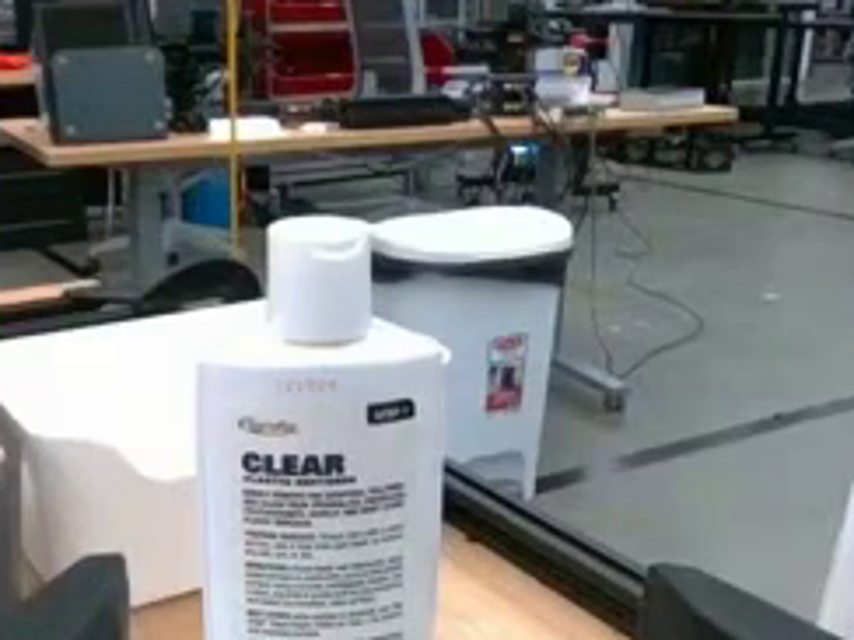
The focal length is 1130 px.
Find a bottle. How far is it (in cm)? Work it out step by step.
Location: (320, 389)
Endpoints: (204, 524), (439, 524)
Size in pixels = 439 - 204 = 235 px
Physical size ≈ 6.5 cm
Distance from the camera = focal length × physical size / size in pixels = 1130 × 6.5 / 235 = 31.3 cm
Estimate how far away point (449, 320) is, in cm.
228.6
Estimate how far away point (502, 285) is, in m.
2.295
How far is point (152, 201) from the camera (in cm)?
272.1
